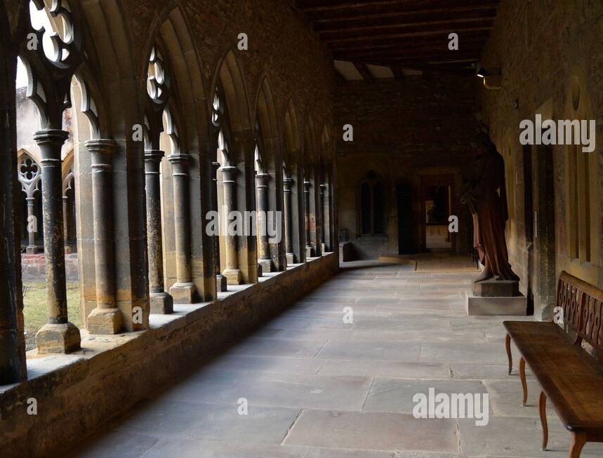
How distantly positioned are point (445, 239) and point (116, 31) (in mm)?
20274

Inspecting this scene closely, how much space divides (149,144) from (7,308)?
2.15m

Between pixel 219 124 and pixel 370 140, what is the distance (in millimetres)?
10049

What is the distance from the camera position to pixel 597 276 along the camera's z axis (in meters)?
4.71

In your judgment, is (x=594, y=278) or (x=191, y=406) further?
(x=594, y=278)

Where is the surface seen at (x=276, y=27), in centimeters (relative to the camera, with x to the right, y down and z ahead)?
(-31, -245, 847)

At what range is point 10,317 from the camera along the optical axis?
9.61 feet

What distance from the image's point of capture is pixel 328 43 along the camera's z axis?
40.5ft

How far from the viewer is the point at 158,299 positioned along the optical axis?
4817 millimetres

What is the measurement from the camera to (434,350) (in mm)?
5368

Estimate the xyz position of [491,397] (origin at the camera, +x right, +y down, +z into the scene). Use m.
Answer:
(1.09, 0.97, 4.02)

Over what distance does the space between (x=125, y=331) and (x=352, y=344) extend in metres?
2.15

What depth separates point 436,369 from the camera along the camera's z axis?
186 inches

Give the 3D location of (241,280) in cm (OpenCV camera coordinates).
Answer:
(-61, 53, 691)

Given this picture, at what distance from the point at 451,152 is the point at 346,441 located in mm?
13353

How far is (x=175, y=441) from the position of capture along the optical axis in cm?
327

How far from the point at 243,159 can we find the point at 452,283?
4.36m

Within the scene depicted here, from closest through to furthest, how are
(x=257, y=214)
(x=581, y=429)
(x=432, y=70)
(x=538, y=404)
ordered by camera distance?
(x=581, y=429), (x=538, y=404), (x=257, y=214), (x=432, y=70)

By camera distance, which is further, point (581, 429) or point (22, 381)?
point (22, 381)

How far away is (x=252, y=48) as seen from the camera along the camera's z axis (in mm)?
7329

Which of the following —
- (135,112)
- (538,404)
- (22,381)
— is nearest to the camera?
(22,381)

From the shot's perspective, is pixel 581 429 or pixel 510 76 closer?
pixel 581 429

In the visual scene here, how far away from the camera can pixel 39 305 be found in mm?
10174
